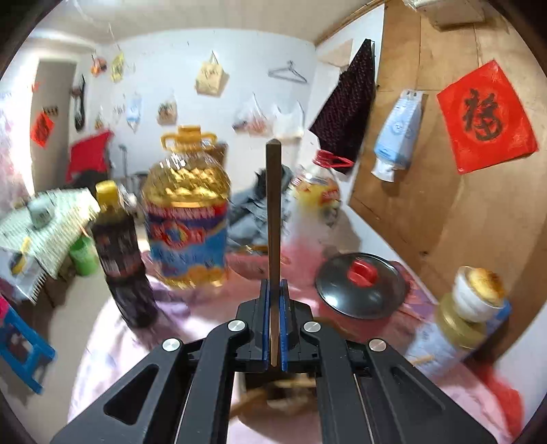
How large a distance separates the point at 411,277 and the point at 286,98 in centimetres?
210.0

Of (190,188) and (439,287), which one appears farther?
(439,287)

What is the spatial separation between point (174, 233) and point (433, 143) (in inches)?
32.98

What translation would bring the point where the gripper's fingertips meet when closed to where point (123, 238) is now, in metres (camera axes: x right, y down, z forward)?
(-0.211, -0.026, 0.109)

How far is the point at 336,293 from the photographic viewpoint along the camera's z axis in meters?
0.33

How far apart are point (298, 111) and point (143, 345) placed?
2.30 meters

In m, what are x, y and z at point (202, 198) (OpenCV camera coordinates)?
(-0.114, -0.054, 0.317)

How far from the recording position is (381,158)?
75.8cm

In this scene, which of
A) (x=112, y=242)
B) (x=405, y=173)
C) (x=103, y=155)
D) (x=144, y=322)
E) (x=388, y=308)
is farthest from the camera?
(x=103, y=155)

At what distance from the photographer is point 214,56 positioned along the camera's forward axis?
5.129 ft

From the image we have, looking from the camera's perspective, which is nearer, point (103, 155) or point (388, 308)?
point (388, 308)

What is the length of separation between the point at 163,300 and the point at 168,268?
3.28 inches

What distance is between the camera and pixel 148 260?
423 mm

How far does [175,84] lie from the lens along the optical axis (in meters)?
1.64

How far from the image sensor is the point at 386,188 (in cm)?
84.3

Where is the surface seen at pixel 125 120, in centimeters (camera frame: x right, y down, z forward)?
(-170.9, -128.0, 170.0)

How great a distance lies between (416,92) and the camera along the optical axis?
55.6 cm

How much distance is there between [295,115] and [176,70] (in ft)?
4.64

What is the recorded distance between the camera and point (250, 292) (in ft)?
1.44

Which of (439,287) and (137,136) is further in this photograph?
(137,136)

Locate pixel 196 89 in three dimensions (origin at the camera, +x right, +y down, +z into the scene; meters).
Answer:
(-0.825, -1.499, 1.728)

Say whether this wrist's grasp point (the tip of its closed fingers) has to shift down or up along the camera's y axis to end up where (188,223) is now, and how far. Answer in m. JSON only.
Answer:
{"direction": "up", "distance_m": 0.050}

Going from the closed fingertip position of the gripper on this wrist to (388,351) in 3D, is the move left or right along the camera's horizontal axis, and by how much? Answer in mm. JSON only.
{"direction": "right", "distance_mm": 42}

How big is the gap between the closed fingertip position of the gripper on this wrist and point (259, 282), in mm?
336

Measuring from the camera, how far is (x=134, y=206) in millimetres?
1803

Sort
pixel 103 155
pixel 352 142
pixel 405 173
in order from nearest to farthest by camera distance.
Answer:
pixel 405 173 < pixel 352 142 < pixel 103 155

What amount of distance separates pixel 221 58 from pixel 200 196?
7.285ft
